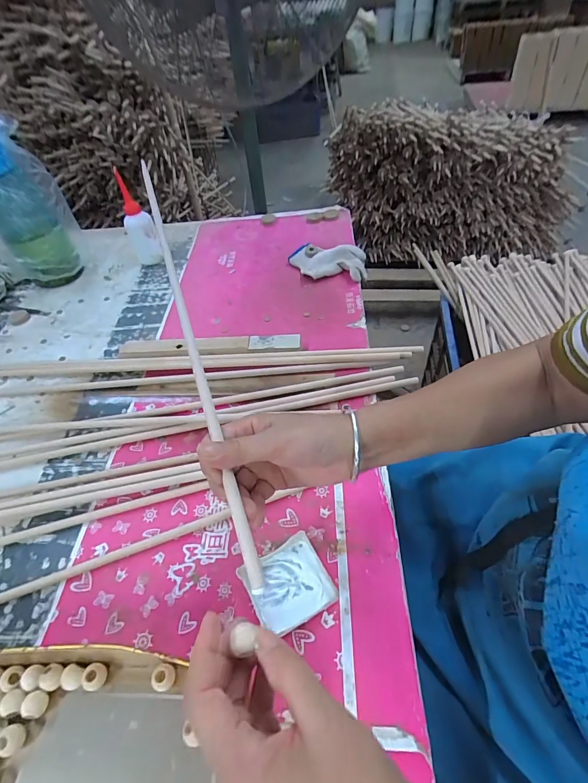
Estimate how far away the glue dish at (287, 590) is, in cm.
37.3
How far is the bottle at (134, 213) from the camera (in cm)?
75.2
